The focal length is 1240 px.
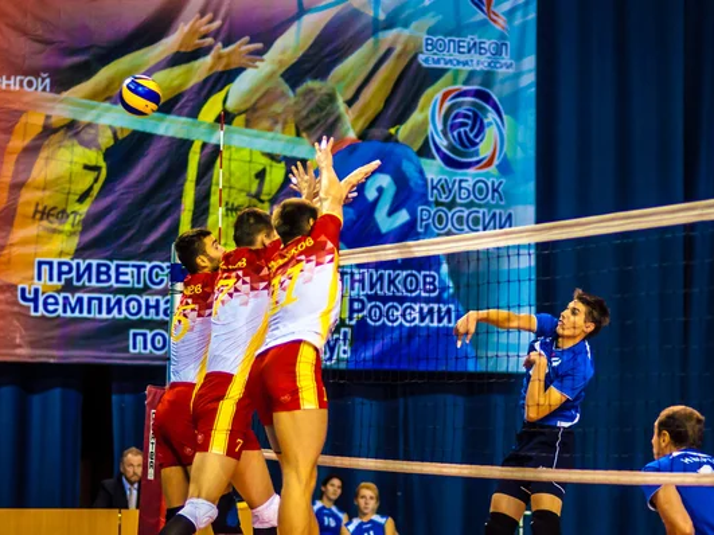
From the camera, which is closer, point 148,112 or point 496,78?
point 148,112

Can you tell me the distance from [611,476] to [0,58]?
764cm

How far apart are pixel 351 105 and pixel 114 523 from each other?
4.90 metres

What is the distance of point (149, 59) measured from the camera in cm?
1240

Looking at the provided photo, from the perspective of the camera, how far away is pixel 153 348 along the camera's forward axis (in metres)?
12.2

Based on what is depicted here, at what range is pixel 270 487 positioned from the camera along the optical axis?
7520mm

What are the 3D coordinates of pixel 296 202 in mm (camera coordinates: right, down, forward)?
(-333, -359, 6845)

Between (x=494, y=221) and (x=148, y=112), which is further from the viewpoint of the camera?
(x=494, y=221)

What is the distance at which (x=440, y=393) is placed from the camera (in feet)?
44.5

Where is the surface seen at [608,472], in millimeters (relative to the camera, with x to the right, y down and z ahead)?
(1438, 1172, 7116)

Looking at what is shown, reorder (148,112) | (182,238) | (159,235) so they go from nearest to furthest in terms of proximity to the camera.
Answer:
(182,238)
(148,112)
(159,235)

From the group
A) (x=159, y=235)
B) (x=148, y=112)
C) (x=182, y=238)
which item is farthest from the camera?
(x=159, y=235)

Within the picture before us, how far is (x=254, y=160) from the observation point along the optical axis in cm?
1269

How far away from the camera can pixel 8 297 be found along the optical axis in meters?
11.8

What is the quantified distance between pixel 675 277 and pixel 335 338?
4.25 m

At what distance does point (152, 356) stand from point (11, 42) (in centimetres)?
335

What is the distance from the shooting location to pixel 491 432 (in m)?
13.5

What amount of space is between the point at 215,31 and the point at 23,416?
433 centimetres

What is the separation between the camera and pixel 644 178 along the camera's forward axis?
47.1ft

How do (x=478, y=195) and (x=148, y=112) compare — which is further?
(x=478, y=195)

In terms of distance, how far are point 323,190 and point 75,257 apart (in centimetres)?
594

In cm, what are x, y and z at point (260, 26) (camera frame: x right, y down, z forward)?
(-100, -249, 1282)

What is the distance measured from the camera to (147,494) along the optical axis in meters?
9.10
